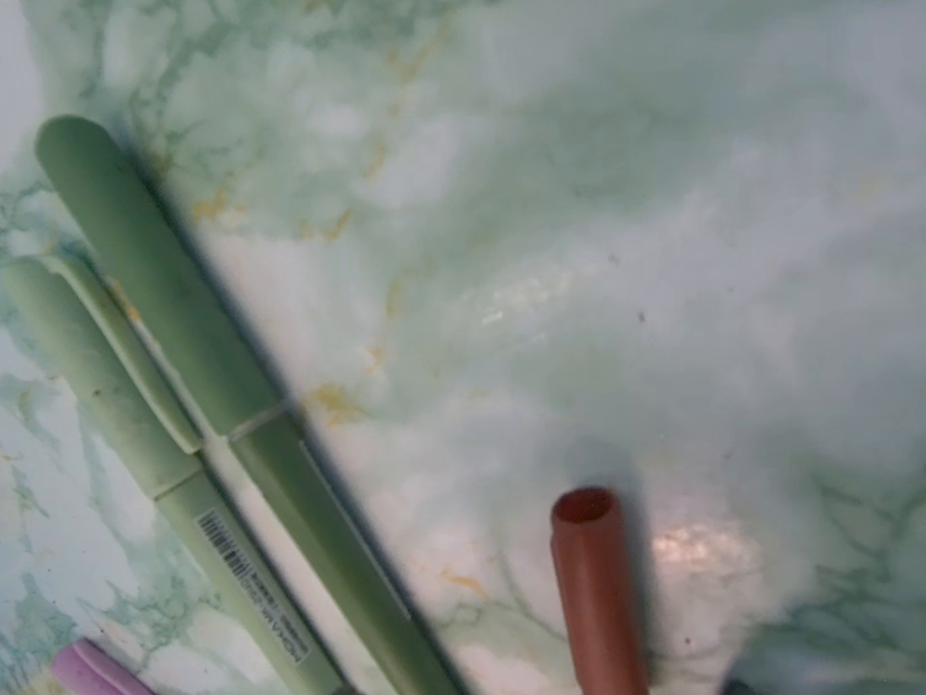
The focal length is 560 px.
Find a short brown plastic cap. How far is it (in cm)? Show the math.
Position in the image: (601, 619)
Edges: (567, 625), (636, 614)
Size in pixels = √((636 − 567)² + (625 − 614)²) = 70 px
Real size ≈ 1.1 cm
Depth = focal length × real size ÷ size in pixels = 560 × 1.1 ÷ 70 = 8.8 cm
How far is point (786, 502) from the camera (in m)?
0.077
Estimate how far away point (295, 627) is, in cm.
14.3
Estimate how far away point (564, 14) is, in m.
0.065
